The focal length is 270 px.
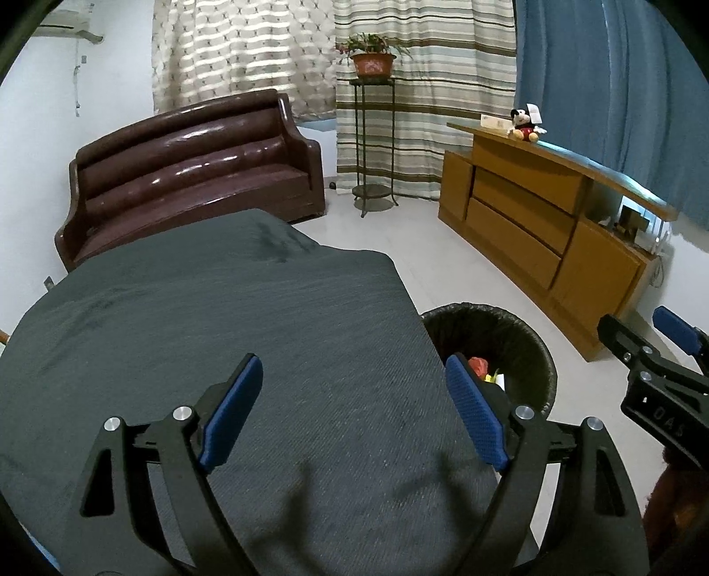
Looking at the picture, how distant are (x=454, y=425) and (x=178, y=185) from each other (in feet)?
6.465

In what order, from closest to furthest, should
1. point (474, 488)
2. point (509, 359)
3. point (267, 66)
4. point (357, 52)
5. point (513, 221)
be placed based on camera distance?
1. point (474, 488)
2. point (509, 359)
3. point (513, 221)
4. point (357, 52)
5. point (267, 66)

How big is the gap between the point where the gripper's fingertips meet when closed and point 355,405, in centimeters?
6.8

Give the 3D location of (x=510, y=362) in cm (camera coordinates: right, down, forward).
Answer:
(24.0, 11.8, 36.2)

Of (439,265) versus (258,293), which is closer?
(258,293)

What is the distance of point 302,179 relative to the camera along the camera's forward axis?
1572 mm

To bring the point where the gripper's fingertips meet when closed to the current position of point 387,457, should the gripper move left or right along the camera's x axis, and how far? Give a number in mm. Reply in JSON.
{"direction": "right", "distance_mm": 20}

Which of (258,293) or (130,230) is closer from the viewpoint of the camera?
(258,293)

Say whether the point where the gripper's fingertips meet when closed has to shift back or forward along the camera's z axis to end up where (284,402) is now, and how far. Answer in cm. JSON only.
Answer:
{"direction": "forward", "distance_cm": 5.0}

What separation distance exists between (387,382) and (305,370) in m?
0.063

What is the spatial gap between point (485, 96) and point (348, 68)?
3.291ft

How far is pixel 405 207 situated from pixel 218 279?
175.1 cm

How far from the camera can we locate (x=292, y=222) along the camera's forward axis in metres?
1.734

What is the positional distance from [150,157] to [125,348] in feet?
6.134

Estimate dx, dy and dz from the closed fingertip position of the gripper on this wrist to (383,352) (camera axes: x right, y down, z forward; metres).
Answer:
(0.023, 0.018, 0.085)

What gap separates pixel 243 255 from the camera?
38.7 cm

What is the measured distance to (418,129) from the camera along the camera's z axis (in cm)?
167.9

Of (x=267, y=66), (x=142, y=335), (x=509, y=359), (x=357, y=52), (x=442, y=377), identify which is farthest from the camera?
(x=267, y=66)

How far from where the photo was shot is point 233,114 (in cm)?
156.1

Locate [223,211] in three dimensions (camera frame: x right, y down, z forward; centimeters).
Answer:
(-76.0, -43.0, 140.4)

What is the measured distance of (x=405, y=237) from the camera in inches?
60.21

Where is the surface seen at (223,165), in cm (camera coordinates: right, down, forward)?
(-90.0, -83.3, 159.1)

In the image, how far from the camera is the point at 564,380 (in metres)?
0.717

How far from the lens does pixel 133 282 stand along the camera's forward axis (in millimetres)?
329

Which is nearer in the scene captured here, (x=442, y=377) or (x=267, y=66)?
(x=442, y=377)

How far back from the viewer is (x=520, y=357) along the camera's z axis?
0.345 meters

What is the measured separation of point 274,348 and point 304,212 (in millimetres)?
1589
